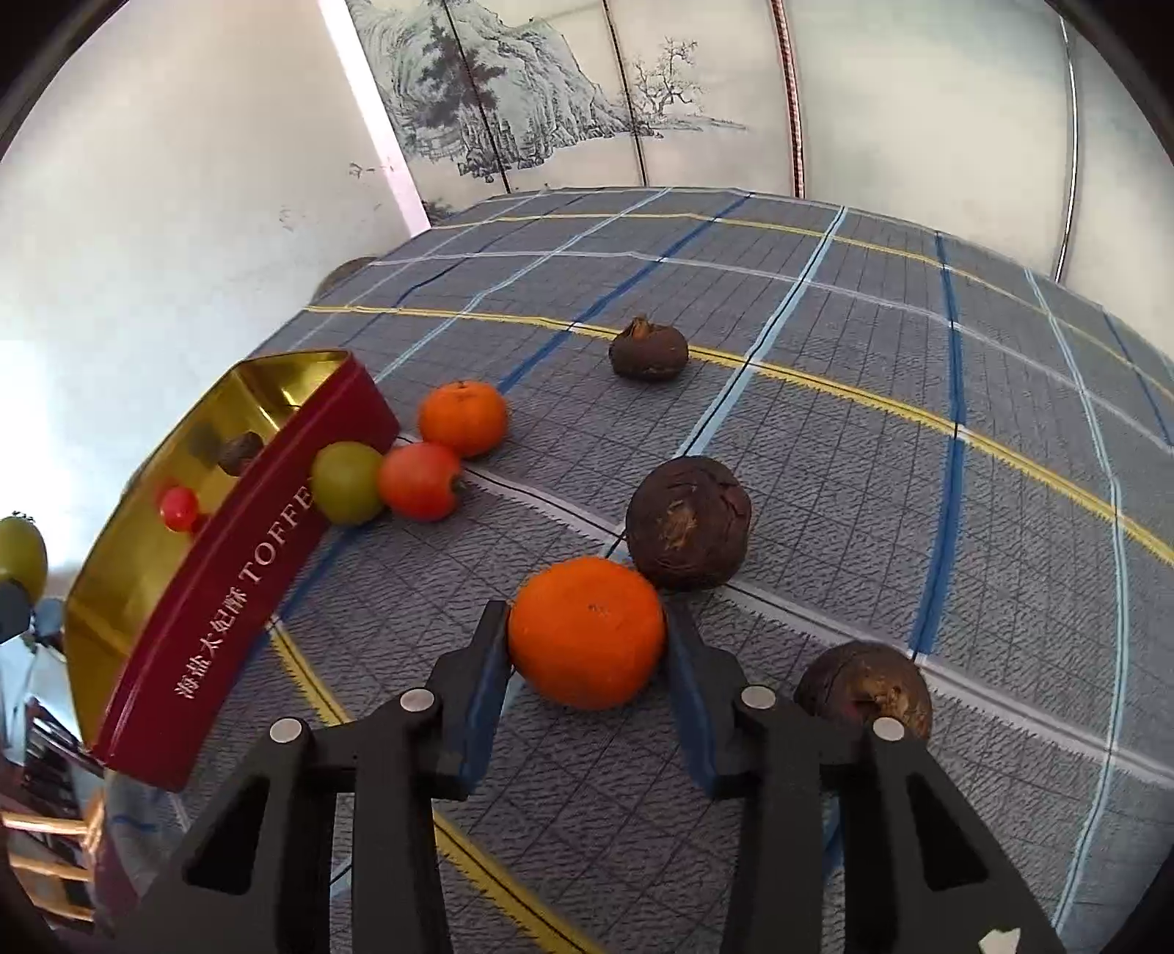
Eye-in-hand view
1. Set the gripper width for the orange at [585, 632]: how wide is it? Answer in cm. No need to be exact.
4
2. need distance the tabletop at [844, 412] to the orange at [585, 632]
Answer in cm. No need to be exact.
14
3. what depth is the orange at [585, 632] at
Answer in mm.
100
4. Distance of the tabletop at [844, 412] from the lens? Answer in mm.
165
